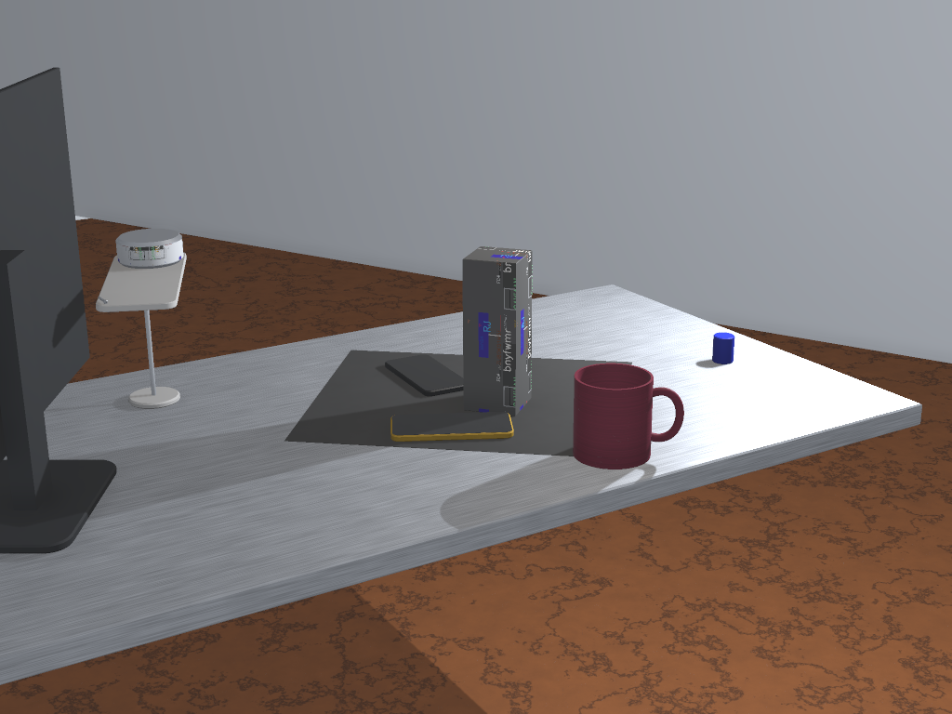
Question: The point at (619, 356) is it farther from camera than the mug seen at (617, 416)? Answer yes or no.
Answer: yes

Question: How far away from the viewer does the point at (35, 335) sit (meters)? Use a full sentence.
Answer: The scene depth at the point at (35, 335) is 1.52 m.

Question: does the phone seen at (426, 375) exceed 4 m in distance from the camera
Answer yes or no.
Answer: no

Question: Nearer to camera: the can seen at (150, 248), or the point at (562, 112)? Use a full sentence.
Answer: Of the two, the can seen at (150, 248) and the point at (562, 112), the one nearest the camera is the can seen at (150, 248).

